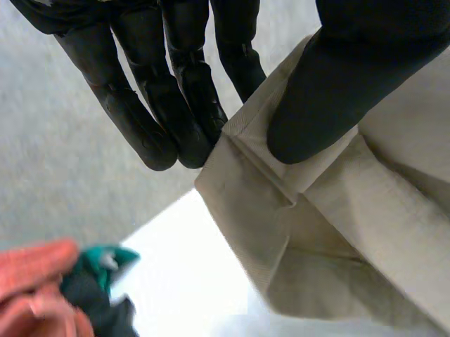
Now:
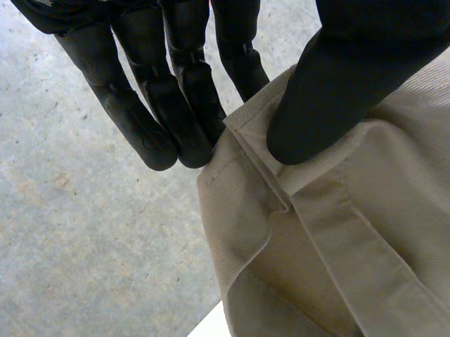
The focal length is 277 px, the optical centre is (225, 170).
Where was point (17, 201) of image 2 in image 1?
out of view
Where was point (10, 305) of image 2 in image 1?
out of view
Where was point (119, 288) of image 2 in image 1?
[50, 198]
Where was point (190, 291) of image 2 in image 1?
[122, 209]
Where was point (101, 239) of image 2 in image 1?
[33, 149]
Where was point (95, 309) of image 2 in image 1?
[24, 214]
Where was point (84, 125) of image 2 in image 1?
[14, 22]
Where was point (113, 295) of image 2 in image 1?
[44, 203]
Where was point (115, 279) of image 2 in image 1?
[47, 189]
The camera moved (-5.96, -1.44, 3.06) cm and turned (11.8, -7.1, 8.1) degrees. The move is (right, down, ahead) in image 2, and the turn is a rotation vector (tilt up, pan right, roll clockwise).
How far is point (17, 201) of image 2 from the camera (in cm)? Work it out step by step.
In image 1: out of view, so can't triangulate
Depth by eye: about 52.3 cm
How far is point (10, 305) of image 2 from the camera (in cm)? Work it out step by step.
In image 1: out of view, so can't triangulate
Depth by eye: about 50.5 cm
